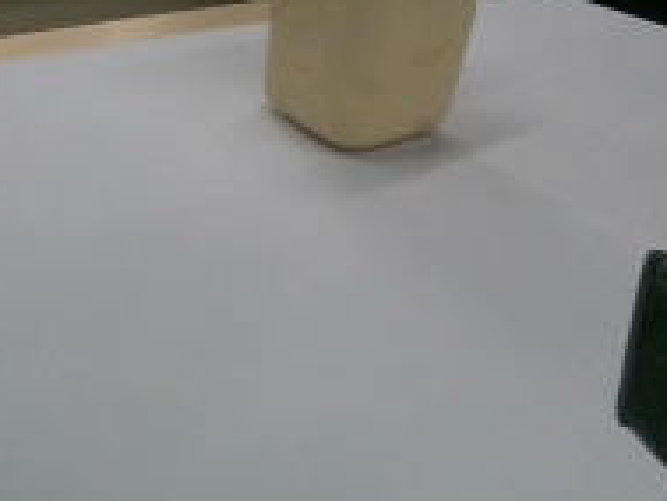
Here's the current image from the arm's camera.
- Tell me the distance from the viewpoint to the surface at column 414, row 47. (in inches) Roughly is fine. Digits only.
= 15
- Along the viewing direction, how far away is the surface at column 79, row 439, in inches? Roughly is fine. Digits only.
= 8
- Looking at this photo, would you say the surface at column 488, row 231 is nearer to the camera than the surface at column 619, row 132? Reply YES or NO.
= YES
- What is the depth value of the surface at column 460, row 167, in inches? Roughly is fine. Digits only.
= 16
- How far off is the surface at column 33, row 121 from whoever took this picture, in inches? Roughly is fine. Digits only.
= 15
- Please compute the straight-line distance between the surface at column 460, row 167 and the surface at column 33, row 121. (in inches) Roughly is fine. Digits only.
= 9
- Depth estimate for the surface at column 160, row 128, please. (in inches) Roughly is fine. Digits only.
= 15
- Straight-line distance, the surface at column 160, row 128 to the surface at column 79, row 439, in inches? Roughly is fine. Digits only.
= 8
